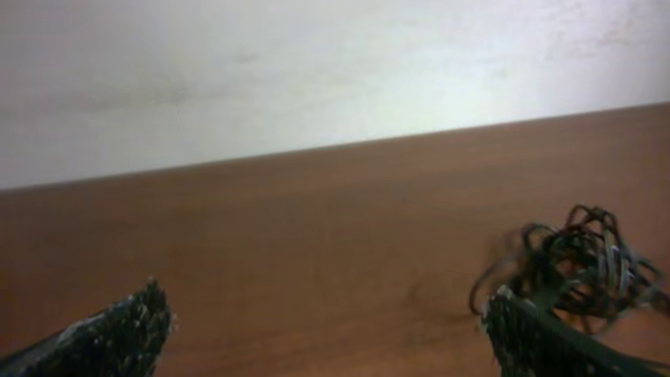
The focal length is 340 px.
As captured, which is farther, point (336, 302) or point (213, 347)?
point (336, 302)

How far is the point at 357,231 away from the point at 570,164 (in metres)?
0.353

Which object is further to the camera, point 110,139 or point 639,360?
point 110,139

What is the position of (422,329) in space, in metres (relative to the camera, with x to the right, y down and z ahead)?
(0.073, 0.118, 0.285)

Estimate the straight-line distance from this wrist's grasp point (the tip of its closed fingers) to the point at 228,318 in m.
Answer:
0.250

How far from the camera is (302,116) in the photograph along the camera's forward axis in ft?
1.997

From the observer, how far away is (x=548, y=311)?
11.26 inches

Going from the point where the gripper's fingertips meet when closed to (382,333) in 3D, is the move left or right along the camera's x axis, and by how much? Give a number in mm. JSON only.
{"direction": "right", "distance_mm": 40}

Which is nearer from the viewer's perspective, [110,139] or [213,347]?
[213,347]

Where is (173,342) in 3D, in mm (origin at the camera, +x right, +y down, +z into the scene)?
(-141, 133, 292)

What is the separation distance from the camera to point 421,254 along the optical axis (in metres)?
0.363

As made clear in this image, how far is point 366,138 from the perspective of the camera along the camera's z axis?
645 millimetres

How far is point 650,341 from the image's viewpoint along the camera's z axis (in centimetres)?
26.1

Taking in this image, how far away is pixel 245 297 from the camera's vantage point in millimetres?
330

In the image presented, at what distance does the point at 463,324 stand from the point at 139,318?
0.271m

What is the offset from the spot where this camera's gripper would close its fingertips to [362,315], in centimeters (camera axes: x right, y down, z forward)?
(2.5, 7.9, 20.7)

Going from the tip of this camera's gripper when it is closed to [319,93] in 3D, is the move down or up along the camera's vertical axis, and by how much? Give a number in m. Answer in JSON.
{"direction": "up", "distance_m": 0.200}

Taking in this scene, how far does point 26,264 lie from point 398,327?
0.435 metres

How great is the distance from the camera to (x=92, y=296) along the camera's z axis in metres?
0.346

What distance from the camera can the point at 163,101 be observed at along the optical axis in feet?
1.853

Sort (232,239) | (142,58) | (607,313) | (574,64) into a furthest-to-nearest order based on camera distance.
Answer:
(574,64) → (142,58) → (232,239) → (607,313)

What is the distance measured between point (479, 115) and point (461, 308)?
46.2 cm

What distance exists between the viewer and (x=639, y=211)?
1.309 ft

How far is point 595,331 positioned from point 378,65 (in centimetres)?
47.2

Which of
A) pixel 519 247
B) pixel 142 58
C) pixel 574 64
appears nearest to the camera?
pixel 519 247

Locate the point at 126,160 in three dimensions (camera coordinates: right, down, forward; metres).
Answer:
(-0.375, -0.051, 0.603)

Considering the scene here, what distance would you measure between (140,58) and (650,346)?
2.273 feet
